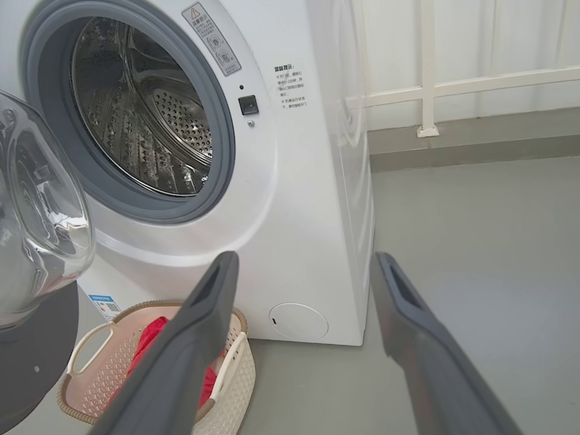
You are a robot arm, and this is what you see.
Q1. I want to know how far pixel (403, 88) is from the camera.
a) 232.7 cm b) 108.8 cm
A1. b)

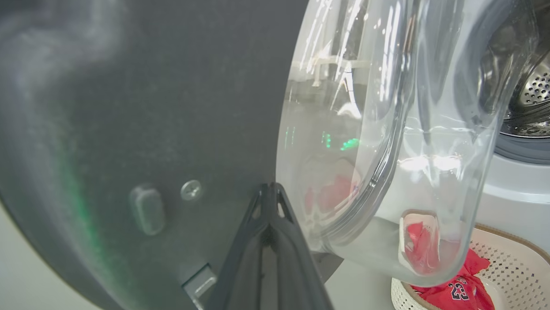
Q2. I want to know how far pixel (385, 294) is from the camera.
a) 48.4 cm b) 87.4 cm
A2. a)

